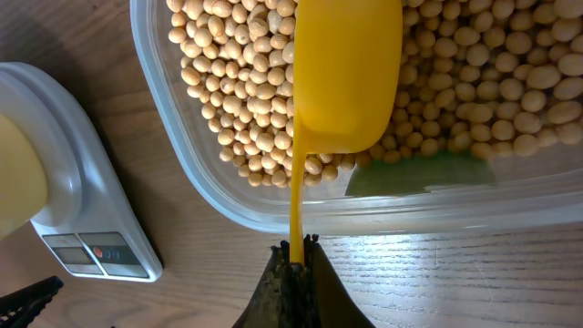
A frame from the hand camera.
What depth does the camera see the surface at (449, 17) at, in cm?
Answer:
9.5
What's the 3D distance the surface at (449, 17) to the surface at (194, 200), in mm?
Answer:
205
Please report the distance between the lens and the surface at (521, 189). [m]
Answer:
0.083
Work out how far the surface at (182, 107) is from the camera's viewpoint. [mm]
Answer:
119
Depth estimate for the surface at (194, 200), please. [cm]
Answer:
23.5
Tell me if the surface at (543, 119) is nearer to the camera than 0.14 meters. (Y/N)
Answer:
Y
